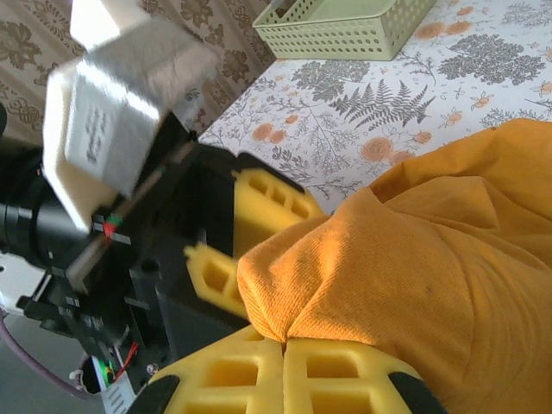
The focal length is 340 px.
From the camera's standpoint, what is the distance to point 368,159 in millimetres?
433

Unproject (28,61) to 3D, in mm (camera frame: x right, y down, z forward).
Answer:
(-393, -229, 524)

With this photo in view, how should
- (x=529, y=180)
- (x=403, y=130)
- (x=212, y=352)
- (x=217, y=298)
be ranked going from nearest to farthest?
(x=212, y=352)
(x=217, y=298)
(x=529, y=180)
(x=403, y=130)

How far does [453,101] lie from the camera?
16.52 inches

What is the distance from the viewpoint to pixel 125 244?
121 mm

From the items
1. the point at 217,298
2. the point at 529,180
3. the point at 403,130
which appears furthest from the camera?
the point at 403,130

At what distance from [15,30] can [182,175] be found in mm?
558

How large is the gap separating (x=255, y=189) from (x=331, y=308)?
0.100m

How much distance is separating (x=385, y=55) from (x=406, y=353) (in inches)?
20.71

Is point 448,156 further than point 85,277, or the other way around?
point 448,156

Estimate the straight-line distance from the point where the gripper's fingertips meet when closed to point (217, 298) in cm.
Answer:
3.1

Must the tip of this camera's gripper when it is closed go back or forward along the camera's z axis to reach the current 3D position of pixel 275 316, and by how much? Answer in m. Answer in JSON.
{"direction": "back", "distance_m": 0.018}

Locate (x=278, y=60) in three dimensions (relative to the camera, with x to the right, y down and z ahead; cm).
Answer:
(-0.1, -30.0, 68.9)

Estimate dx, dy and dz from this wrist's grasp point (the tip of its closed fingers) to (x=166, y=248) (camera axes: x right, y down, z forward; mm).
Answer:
(-42, -20, 30)

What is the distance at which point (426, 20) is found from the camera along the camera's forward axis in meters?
0.534

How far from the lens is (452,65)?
0.455 metres

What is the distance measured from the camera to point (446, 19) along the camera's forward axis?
1.681ft

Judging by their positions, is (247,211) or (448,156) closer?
(247,211)

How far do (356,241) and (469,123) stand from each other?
383 millimetres

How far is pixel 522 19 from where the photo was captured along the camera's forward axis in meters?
0.441

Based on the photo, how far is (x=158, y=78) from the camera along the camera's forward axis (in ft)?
0.278

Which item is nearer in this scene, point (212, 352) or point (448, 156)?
point (212, 352)

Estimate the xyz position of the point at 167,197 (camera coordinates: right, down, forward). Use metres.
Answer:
(-0.046, -0.004, 0.138)

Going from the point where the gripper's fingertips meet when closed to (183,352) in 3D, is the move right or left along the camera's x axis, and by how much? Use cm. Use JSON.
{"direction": "left", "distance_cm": 3.6}

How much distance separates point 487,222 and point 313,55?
0.495 meters

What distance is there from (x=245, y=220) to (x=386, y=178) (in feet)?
0.803

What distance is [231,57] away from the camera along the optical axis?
719 mm
